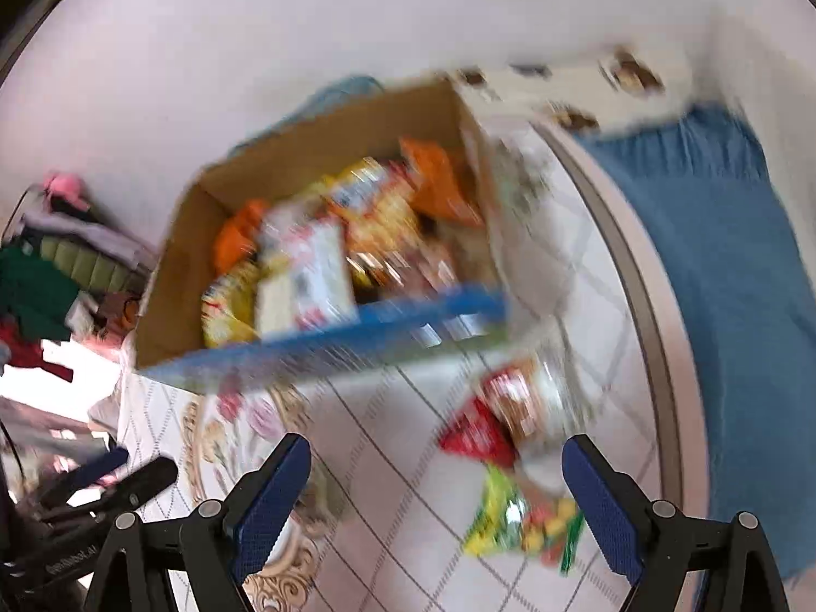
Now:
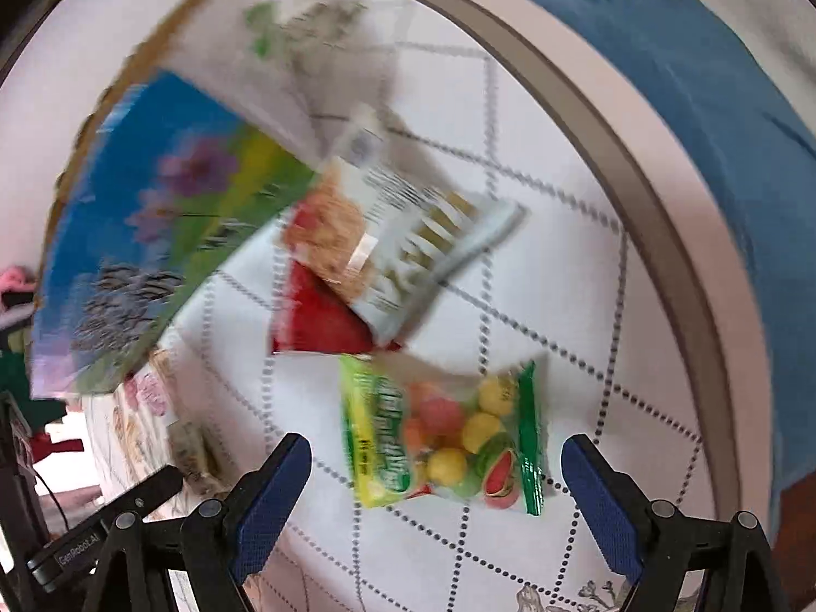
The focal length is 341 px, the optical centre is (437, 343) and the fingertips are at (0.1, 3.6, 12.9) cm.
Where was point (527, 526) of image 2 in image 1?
[556, 580]
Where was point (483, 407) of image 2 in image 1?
[558, 513]
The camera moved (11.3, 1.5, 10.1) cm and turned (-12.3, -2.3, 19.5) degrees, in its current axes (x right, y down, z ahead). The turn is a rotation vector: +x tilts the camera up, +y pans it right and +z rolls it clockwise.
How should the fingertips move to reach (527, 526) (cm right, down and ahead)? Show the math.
Match in image 1: (556, 580)
Lens distortion: too large to triangulate
Depth ≈ 13.5 cm
Right of the camera ≈ 4.1 cm
Down from the camera ≈ 8.3 cm
Offset = (right, down, depth) − fingertips = (4.1, 8.3, 13.5) − (0.1, 3.6, 12.9) = (4.0, 4.7, 0.6) cm
Is that point where the fingertips would close? no
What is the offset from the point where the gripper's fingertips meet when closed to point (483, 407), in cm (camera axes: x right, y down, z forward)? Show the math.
Match in image 1: (558, 513)
Lens distortion: too large to triangulate
Depth ≈ 13.3 cm
Right of the camera = (x − centre x) × depth / focal length = (483 − 437) × 13.3 / 341 = 1.8 cm
Down from the camera = (y − centre y) × depth / focal length = (407 − 343) × 13.3 / 341 = 2.5 cm
Offset = (right, down, depth) − fingertips = (1.8, 2.5, 13.3) − (0.1, 3.6, 12.9) = (1.7, -1.1, 0.4) cm
Is that point where the fingertips would close? maybe
